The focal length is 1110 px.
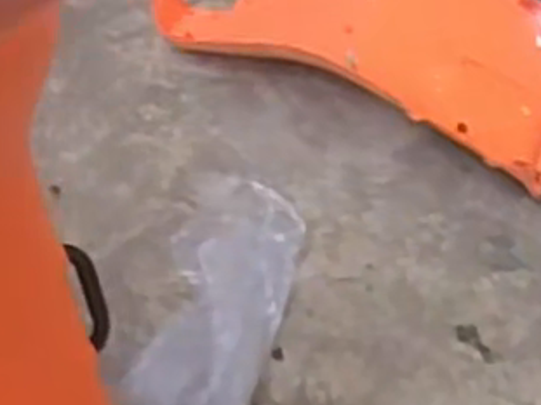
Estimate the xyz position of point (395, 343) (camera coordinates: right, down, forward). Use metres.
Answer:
(0.146, 0.164, 1.289)

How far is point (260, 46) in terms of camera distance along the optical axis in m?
1.350

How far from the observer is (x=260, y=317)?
127.6 centimetres

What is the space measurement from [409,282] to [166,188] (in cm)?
31.2

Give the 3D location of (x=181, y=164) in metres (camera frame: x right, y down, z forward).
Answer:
(-0.107, -0.046, 1.345)

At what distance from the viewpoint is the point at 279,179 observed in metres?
1.363

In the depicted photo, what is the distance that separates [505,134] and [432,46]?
5.49 inches

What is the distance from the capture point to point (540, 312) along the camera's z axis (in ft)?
4.251

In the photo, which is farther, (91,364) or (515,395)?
(515,395)

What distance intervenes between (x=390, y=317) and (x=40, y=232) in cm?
55.6

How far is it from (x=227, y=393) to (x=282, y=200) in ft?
0.818

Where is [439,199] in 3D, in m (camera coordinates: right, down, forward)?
(0.204, -0.004, 1.333)

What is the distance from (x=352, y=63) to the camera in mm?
1273

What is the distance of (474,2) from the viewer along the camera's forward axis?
4.356 ft

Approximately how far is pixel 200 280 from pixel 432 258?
282 mm

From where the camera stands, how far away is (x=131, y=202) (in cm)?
133.2

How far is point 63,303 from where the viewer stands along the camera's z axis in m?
0.930

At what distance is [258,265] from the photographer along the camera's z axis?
128.3 cm

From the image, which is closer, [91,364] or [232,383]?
[91,364]

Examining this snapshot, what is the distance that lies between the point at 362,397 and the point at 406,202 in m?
0.240

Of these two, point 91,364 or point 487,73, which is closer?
point 91,364
